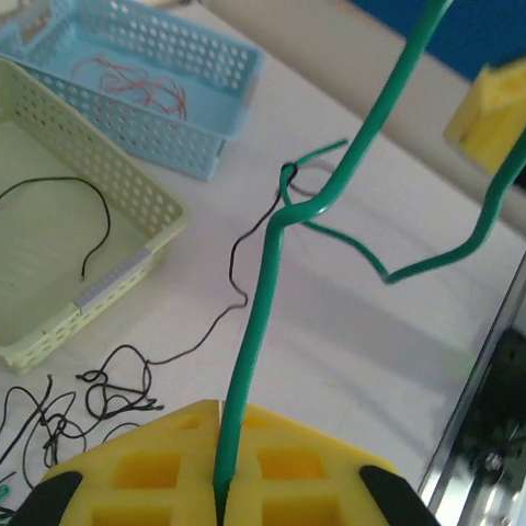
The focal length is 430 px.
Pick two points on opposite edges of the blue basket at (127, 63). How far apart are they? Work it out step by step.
Physical size ≈ 29.4 cm
Opposite edges: (4, 27), (243, 119)
Apparent size = √((243 − 4)² + (119 − 27)²) = 256 px
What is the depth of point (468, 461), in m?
0.430
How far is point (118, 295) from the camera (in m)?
0.425
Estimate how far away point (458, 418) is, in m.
0.454
